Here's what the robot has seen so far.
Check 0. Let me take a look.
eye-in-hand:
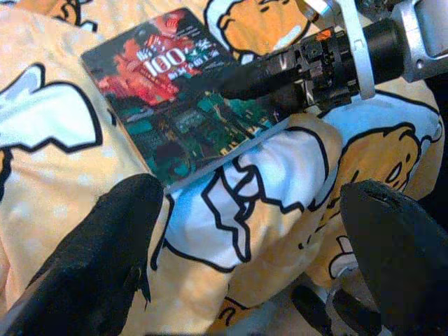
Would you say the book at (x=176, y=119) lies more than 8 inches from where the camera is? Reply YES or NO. YES.
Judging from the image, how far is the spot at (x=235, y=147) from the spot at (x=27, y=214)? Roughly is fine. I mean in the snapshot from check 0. About 7 inches.
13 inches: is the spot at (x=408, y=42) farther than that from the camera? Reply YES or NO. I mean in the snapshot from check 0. NO.
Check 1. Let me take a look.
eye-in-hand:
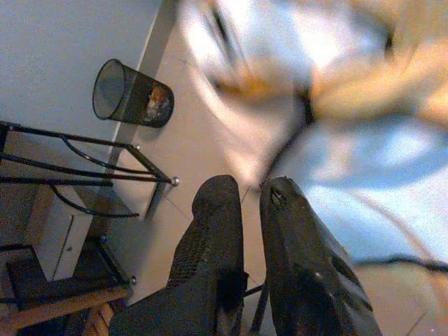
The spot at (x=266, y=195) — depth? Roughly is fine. About 3 inches.
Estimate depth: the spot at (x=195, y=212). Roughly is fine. About 3 inches.
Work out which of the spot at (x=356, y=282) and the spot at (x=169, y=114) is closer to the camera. The spot at (x=356, y=282).
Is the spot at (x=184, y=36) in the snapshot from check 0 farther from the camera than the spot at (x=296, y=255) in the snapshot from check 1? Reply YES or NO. YES.
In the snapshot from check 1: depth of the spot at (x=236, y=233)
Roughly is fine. About 3 inches.
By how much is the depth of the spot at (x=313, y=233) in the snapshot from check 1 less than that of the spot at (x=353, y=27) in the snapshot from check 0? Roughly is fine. 5 inches.
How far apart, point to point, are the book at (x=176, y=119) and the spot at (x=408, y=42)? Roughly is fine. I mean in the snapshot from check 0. About 8 inches.
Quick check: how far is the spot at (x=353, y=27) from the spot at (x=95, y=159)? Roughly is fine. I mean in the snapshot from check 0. About 9 inches.
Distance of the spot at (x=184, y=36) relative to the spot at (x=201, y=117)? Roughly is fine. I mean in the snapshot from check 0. About 4 inches.
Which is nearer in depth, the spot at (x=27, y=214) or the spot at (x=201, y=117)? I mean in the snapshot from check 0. The spot at (x=27, y=214).
